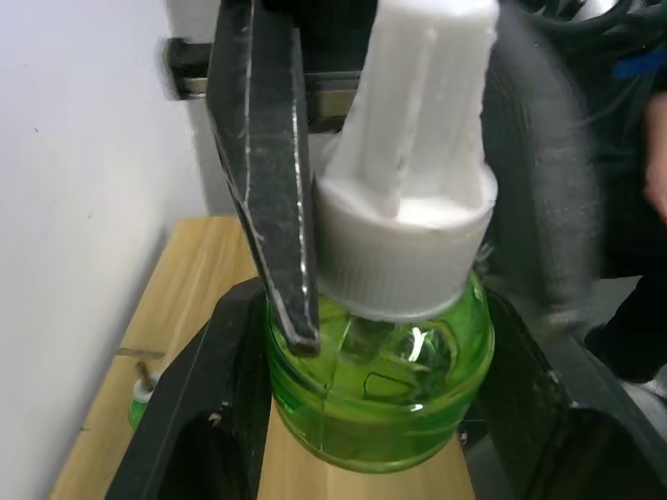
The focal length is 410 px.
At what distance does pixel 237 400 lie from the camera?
6.0 centimetres

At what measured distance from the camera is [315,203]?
58mm

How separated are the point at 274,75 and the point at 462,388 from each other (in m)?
0.056

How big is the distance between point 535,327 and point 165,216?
1.843 feet

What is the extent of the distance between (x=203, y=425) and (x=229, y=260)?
462mm

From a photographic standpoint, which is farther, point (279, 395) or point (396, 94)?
point (279, 395)

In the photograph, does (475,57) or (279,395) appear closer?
(475,57)

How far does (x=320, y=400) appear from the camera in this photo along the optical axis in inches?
2.73

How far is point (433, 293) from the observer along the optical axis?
6.0 centimetres

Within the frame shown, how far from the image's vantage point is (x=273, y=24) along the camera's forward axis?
0.066 m

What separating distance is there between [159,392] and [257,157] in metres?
0.038

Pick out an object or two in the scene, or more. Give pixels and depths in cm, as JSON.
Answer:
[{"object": "liquid bottle", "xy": [381, 365], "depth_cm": 6.1}]

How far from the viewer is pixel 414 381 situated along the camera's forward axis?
6.2 centimetres

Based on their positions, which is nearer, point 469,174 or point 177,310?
point 469,174

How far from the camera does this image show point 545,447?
0.204 feet

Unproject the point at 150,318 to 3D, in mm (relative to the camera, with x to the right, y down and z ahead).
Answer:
(-192, 74, 436)

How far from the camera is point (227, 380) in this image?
60mm

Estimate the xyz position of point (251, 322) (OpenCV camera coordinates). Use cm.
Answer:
(-1.3, 1.2, 6.8)
